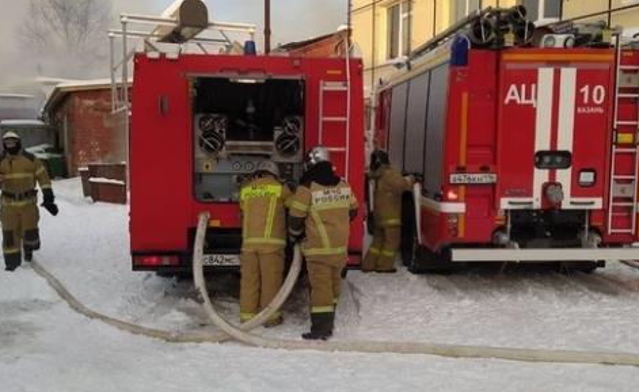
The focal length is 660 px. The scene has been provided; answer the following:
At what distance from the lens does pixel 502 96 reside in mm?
6302

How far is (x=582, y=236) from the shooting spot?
21.3 feet

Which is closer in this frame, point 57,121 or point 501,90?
point 501,90

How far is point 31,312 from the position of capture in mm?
5796

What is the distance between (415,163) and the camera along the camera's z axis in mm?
7734

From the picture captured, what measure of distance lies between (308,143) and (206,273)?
1526 mm

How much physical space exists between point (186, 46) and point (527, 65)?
12.3ft

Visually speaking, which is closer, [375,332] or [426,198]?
[375,332]

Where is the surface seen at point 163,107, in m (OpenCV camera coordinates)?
(-1.39, -0.78, 5.81)

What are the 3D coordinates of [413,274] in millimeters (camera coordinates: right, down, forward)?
(1054, 886, 7489)

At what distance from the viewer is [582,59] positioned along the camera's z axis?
6.25m

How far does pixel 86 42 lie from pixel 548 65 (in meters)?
58.5

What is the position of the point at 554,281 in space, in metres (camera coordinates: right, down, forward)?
(2.50, 0.91, 7.11)

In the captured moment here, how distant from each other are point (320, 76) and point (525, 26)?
2.10m

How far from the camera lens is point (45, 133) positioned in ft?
97.1

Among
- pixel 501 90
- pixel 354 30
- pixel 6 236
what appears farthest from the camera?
pixel 354 30

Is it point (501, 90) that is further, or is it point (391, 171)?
point (391, 171)

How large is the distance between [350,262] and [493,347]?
1.65 metres

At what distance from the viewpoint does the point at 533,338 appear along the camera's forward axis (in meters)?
5.17

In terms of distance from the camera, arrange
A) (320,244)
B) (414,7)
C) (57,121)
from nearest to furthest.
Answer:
1. (320,244)
2. (414,7)
3. (57,121)

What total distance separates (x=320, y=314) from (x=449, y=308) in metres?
1.48

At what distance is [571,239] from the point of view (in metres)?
6.57

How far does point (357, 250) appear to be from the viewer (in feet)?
19.7
